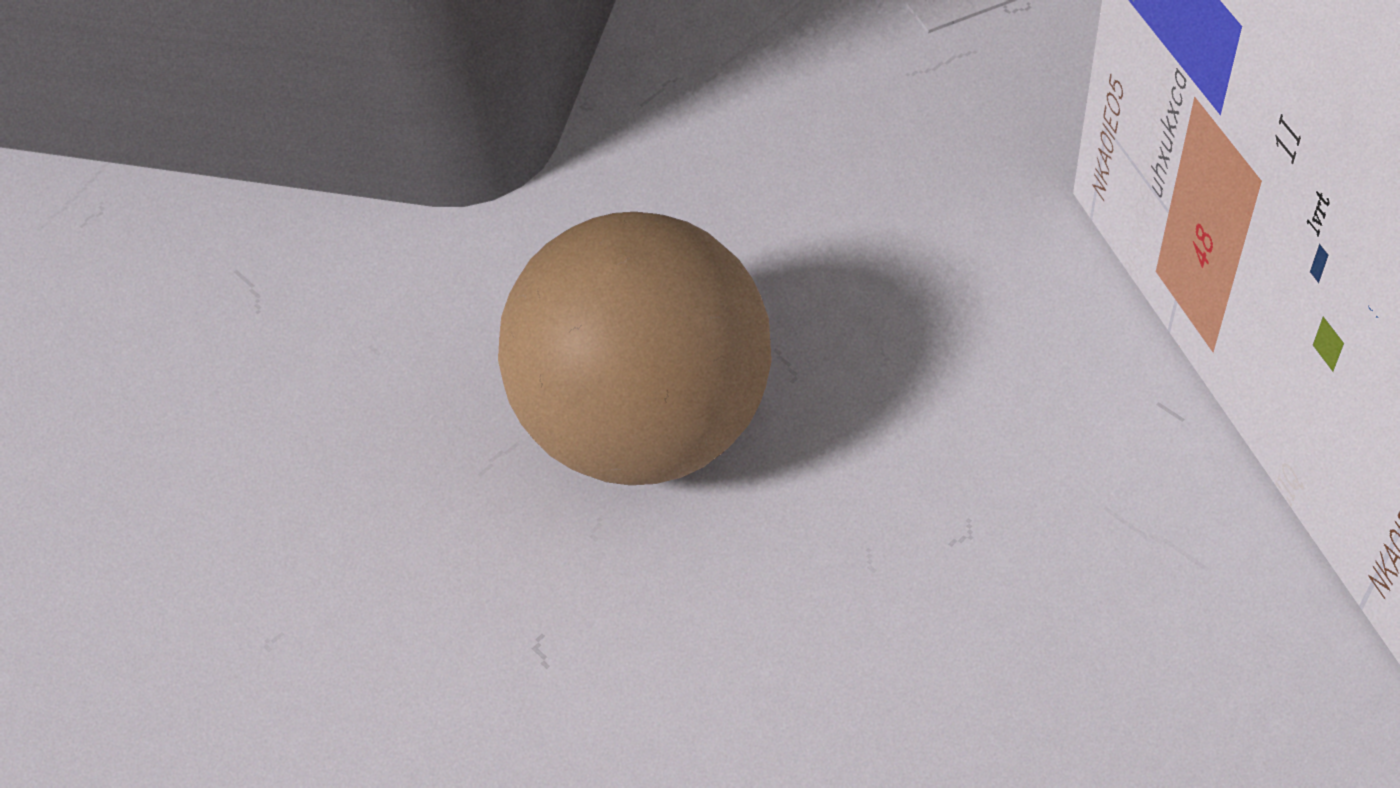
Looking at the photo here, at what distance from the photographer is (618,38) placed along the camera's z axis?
33.6cm

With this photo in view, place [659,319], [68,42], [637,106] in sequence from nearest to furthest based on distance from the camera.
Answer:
[659,319], [68,42], [637,106]

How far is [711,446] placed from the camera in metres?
0.253

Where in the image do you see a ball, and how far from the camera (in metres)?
(634,348), 0.241 metres

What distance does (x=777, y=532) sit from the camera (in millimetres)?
266

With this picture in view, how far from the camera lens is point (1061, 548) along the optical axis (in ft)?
0.854

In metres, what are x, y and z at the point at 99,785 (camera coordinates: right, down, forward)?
(-0.090, 0.058, 0.249)

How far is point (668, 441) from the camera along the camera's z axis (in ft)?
0.812

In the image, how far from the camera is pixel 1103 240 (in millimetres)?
296

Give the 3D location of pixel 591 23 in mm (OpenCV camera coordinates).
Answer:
(-21, -73, 329)

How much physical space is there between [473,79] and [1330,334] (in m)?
0.147

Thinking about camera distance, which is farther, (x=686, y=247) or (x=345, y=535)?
(x=345, y=535)

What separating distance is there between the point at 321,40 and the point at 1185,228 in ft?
0.479

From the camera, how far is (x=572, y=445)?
0.250 meters

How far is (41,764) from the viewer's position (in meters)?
0.252

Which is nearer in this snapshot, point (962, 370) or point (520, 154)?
point (962, 370)

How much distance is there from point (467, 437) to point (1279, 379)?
0.427 feet

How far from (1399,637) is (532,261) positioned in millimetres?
139
